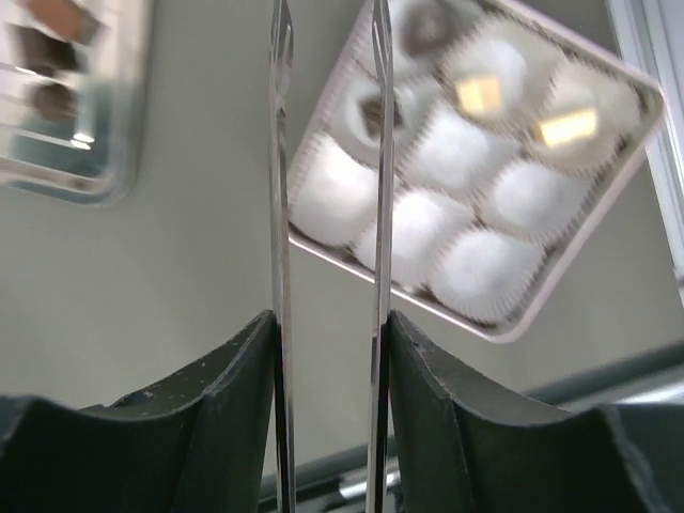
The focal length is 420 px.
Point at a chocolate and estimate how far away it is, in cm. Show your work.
Pixel: (431, 27)
Edge pixels: (403, 35), (453, 19)
Span in pixels = √((453 - 403)² + (35 - 19)²) = 52 px
Physical span ≈ 3.1 cm
Depth = focal length × physical span / span in pixels = 420 × 3.1 / 52 = 25.0 cm
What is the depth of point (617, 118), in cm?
26.5
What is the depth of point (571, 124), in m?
0.27
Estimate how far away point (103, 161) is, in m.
0.32
